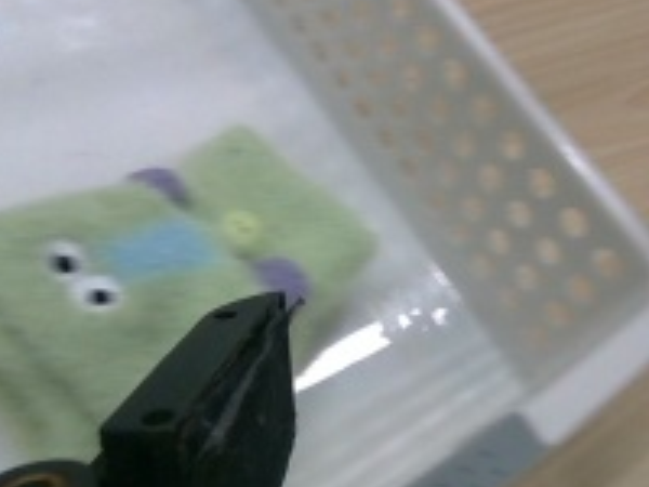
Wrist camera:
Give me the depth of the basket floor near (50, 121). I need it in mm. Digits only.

269

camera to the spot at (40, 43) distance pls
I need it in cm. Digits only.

29

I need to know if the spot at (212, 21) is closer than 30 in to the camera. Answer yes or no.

yes

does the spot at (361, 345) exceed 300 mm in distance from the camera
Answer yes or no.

no

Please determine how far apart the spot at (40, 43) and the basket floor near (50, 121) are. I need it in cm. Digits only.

4

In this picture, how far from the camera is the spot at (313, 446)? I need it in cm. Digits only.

22

